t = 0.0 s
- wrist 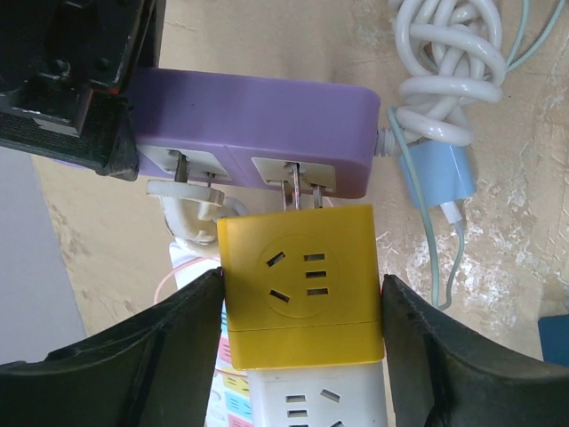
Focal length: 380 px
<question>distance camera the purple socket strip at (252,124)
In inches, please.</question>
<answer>5.6 inches</answer>
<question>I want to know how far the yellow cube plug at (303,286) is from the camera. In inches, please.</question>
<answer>5.1 inches</answer>
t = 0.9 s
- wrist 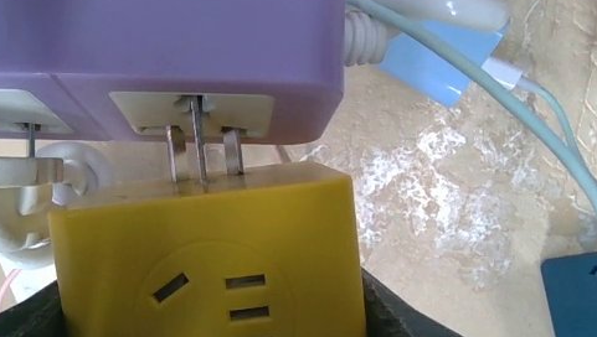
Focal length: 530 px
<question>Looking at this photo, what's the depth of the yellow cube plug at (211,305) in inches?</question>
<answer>3.8 inches</answer>
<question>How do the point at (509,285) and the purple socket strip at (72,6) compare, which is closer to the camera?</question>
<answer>the purple socket strip at (72,6)</answer>
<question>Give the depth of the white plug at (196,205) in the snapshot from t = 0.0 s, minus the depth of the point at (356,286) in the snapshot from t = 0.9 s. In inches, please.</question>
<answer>2.6 inches</answer>
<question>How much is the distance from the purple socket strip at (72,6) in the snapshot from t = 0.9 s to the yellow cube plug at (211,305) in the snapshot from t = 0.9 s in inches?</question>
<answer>2.4 inches</answer>
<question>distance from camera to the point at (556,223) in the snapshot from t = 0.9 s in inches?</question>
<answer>10.5 inches</answer>
